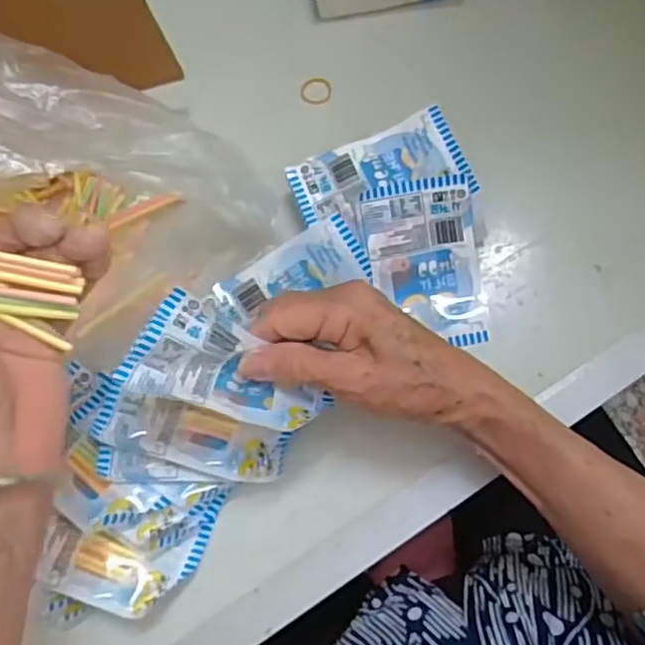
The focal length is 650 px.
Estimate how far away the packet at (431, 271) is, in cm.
39.8
